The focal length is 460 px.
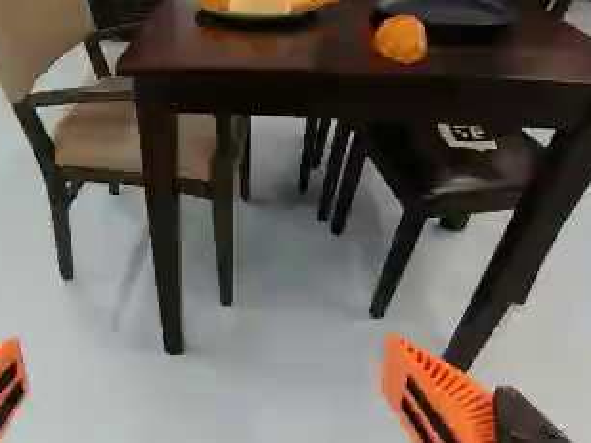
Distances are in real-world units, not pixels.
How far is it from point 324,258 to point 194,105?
84.9 cm

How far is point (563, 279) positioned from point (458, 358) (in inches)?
23.42

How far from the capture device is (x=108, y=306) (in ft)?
3.884

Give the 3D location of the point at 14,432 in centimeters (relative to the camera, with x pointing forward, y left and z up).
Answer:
(86.7, 61.0, -46.3)

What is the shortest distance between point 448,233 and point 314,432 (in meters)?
0.894

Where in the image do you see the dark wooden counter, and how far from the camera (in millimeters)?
[243,56], 705 millimeters

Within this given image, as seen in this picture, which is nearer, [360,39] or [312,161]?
[360,39]

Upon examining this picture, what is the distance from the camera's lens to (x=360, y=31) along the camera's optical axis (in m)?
0.852

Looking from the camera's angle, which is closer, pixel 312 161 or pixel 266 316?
pixel 266 316

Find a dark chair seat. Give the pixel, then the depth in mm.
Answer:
(435,176), 1101 mm

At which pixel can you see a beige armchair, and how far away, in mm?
(2, 0), 802 mm

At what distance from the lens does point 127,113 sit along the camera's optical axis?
3.586ft

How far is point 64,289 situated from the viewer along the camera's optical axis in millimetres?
1213

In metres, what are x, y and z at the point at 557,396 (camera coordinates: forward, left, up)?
(1.170, -0.605, -0.415)

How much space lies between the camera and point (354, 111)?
72.7 cm

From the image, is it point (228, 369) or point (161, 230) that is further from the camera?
point (228, 369)

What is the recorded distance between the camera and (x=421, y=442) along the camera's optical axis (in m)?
0.158

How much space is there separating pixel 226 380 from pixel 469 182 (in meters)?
0.715

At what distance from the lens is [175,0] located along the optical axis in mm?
936

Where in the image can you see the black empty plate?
(446, 14)

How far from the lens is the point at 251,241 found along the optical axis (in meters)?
1.476
